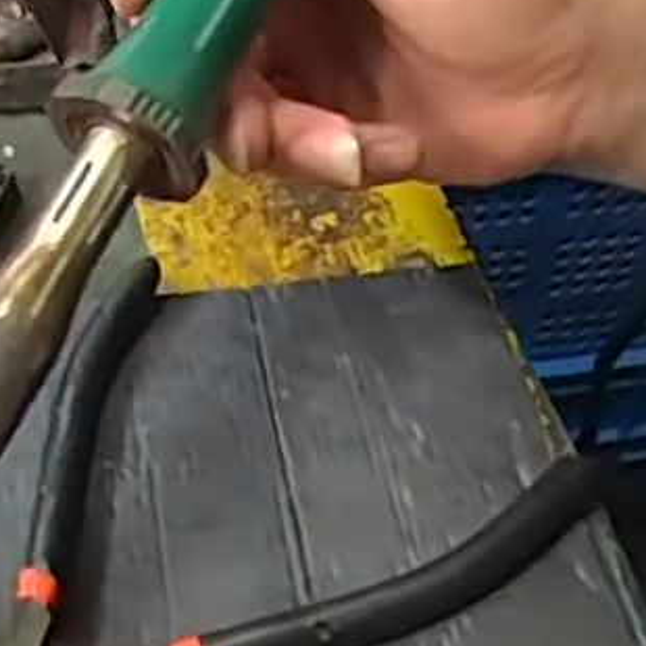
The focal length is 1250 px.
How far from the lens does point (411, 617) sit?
0.894 ft

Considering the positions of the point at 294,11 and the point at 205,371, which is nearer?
the point at 294,11

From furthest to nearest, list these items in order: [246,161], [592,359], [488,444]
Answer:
[592,359]
[488,444]
[246,161]

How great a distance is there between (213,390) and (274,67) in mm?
84

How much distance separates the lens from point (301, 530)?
0.951 ft

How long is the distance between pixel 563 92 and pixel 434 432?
0.087 metres

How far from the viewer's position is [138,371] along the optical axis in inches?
12.77

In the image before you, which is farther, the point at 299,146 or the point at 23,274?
the point at 299,146

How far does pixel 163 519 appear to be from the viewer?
0.961ft

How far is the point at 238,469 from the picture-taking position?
302 mm

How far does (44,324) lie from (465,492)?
0.119m

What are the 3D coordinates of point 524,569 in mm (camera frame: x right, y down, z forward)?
(44, 54, 282)

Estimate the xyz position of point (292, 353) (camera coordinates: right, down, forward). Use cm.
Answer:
(-0.8, 0.8, 33.0)

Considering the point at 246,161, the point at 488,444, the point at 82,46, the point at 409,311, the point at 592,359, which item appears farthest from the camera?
the point at 592,359

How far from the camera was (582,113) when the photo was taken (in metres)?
0.303

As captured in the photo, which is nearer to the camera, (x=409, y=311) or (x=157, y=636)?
(x=157, y=636)

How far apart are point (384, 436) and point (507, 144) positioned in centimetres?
7.7

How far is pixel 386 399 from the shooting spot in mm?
319

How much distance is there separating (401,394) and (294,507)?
4.5 cm

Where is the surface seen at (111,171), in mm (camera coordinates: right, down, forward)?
(-40, -29, 235)

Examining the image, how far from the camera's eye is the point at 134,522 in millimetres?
291

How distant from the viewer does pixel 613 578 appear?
0.939 ft
